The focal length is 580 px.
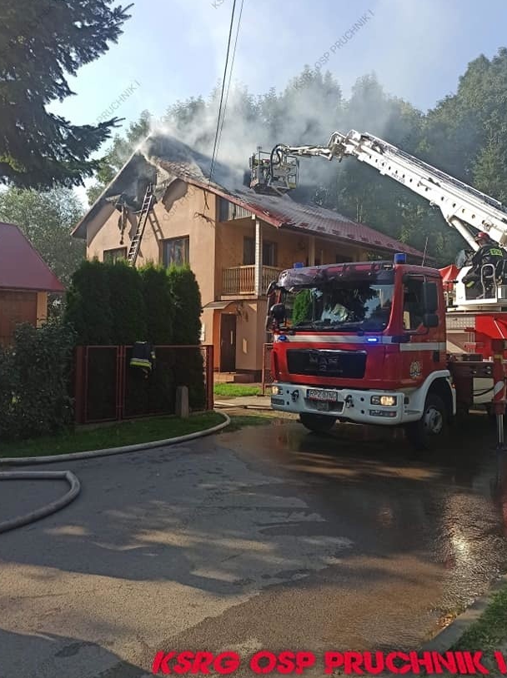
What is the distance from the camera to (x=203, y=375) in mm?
12966

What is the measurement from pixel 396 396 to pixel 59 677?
19.5 feet

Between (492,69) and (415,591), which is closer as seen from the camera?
(415,591)

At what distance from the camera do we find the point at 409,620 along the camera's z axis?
3.77 meters

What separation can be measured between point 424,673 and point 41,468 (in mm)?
6243

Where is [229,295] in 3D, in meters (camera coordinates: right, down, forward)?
(-0.87, -1.62, 21.34)

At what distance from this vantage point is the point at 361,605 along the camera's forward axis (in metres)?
3.99

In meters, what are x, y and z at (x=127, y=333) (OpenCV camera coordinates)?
(-2.46, -0.11, 11.37)

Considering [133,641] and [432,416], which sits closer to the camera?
[133,641]

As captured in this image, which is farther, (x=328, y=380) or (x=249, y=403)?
(x=249, y=403)

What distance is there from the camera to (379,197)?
3668cm

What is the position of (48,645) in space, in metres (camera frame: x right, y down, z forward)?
(-1.17, 1.76, 3.43)

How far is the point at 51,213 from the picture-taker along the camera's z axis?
41.0 meters

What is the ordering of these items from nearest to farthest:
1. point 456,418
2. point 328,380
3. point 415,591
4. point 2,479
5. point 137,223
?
point 415,591, point 2,479, point 328,380, point 456,418, point 137,223

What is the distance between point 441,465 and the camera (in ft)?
27.3

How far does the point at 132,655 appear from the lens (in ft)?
10.9

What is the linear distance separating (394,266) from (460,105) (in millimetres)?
39909

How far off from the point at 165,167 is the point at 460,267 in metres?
14.9

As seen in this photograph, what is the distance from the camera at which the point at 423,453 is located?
9.03 m

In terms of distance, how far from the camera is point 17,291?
56.1ft

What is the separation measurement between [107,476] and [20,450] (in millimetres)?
1917

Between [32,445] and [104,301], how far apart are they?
10.1ft

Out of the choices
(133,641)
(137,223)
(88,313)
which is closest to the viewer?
(133,641)
